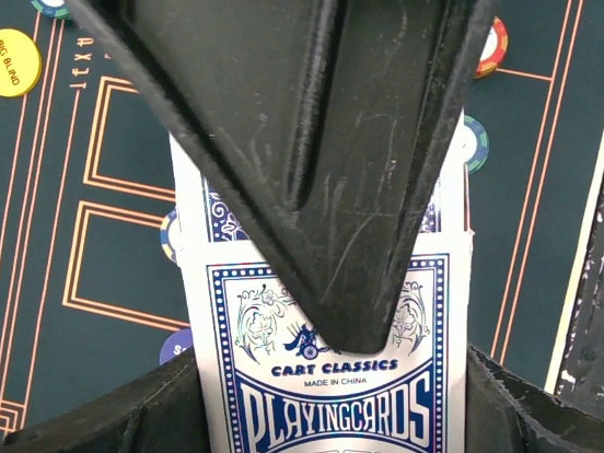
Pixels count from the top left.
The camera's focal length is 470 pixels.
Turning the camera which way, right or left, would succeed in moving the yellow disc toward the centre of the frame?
Left

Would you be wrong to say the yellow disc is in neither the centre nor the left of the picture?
Yes

